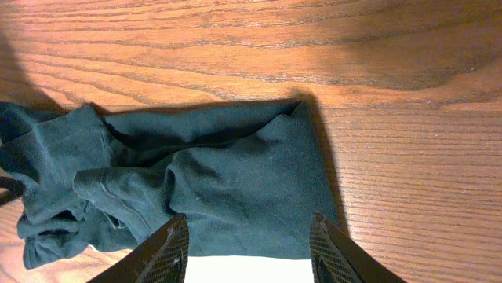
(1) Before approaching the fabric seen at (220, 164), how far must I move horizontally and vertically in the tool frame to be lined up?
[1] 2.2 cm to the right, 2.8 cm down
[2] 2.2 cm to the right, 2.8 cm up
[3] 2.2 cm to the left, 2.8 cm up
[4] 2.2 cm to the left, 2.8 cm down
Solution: 4
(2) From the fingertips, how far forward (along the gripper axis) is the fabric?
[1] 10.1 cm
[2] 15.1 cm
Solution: 1
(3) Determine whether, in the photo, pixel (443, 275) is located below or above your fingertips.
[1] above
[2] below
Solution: 2
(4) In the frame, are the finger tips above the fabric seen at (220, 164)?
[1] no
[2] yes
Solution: 1
